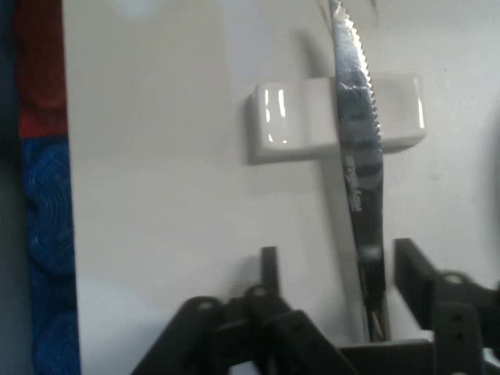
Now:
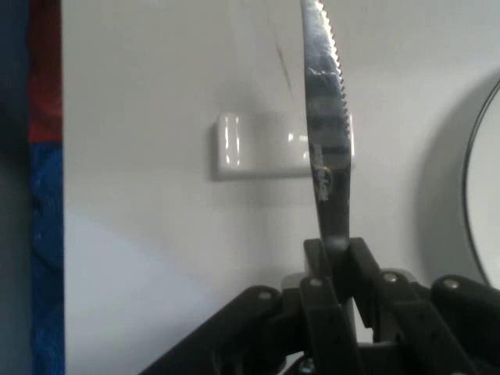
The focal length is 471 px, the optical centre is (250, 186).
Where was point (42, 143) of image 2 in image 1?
[35, 138]
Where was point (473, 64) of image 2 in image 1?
out of view
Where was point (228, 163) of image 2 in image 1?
[271, 142]
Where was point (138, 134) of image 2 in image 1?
[159, 111]
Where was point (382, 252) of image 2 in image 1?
[459, 242]
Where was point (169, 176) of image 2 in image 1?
[199, 160]
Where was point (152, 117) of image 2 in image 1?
[175, 90]
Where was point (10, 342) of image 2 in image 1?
[9, 360]
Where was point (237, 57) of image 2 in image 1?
[274, 14]
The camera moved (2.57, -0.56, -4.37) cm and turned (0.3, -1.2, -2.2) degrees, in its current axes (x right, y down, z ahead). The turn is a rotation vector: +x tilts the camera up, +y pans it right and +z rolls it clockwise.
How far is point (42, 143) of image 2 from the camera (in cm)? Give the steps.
Match in image 1: (35, 138)
Lens distortion: small
With the camera's turn undone = (35, 138) rotated by (-0.3, 1.2, 2.2) degrees = (49, 133)
Disparity in y = 133 - 143 = -10 px
Pixels from centre = 133 - 186 = -53 px
Depth = (focal length * move down - pixels from centre * move ahead) / disparity = (471 * (-0.56) - (-53) * (-4.37)) / (-10) = (-263.76 - 231.61) / (-10) = -495.37 / (-10) = 49.5 cm
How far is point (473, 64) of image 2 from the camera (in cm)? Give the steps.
Match in image 1: out of view, so can't triangulate
Depth by eye ≈ 26.0 cm
